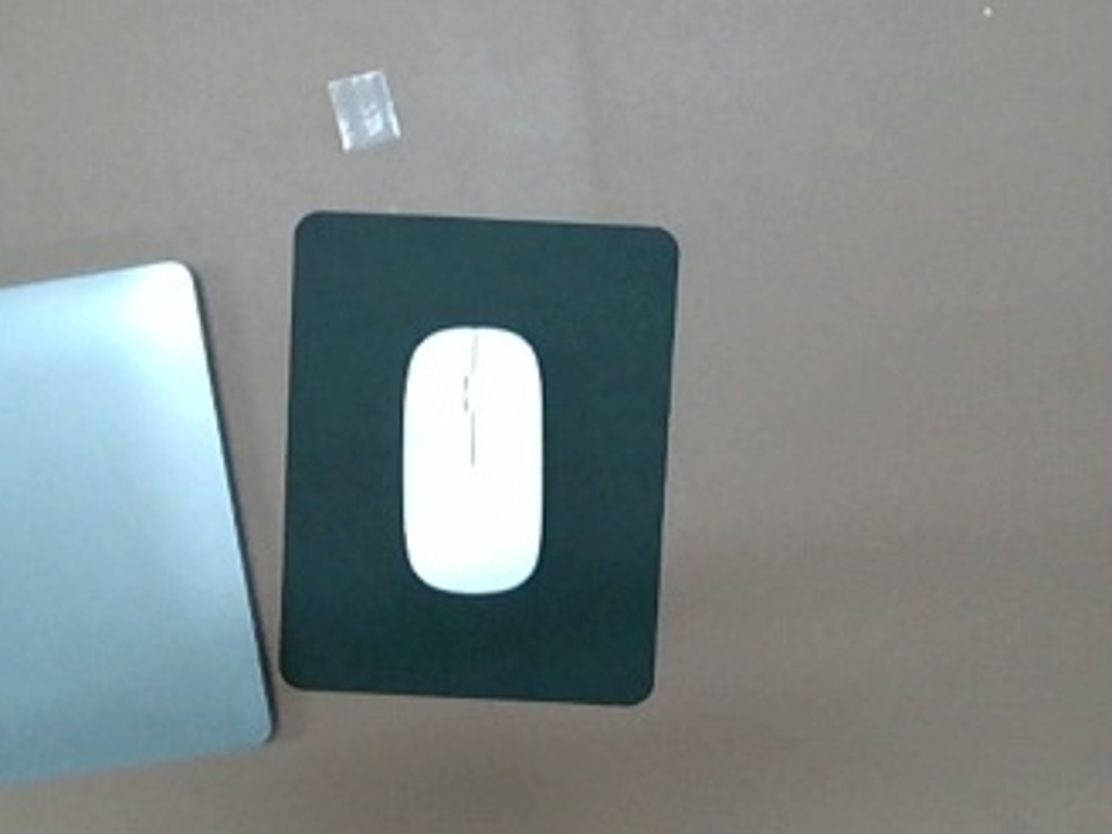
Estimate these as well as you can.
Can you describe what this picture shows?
A computer mouse rests on a dark mat on a brownish surface, with part of a flat silver object on the left and a small clear piece of plastic above the mat.
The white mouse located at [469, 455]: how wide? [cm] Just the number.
6
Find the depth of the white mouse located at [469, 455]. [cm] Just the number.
56
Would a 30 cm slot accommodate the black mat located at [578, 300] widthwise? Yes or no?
yes
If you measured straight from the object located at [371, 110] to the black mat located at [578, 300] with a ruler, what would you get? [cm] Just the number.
12
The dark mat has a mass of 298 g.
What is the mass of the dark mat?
298 g
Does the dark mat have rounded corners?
Yes, the dark mat has rounded corners.
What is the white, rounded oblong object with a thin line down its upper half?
It is a computer mouse.
